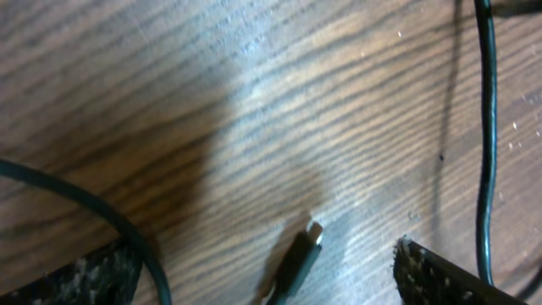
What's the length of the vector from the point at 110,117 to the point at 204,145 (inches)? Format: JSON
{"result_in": 1.2}
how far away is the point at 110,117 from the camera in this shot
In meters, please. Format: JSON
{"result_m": 0.087}
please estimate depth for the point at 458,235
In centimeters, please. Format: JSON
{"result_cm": 14.5}
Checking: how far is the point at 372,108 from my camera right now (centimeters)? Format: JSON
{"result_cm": 11.4}
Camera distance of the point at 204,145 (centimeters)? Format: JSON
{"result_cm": 9.7}
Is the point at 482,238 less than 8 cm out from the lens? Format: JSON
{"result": false}
